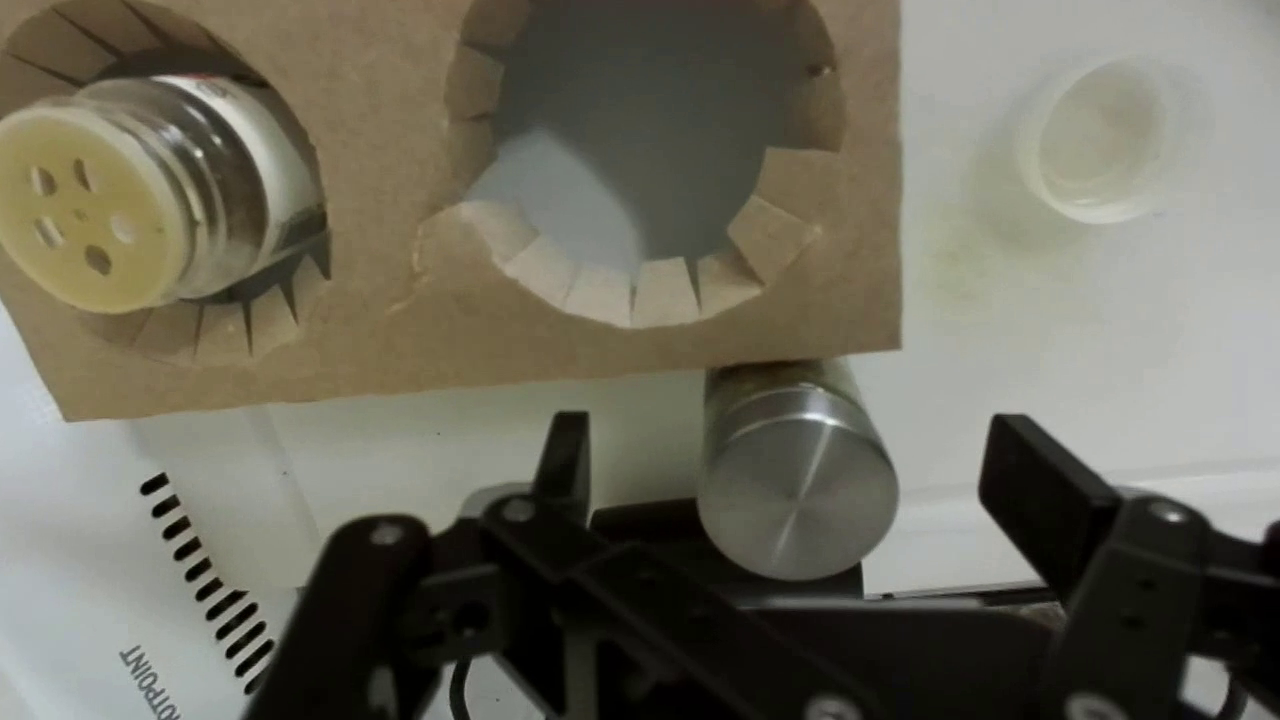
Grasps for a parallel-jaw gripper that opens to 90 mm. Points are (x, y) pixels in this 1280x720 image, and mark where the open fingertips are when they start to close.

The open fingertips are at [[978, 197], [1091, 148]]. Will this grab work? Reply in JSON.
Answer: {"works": true}

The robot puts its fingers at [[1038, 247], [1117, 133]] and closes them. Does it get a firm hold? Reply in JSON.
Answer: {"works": true}

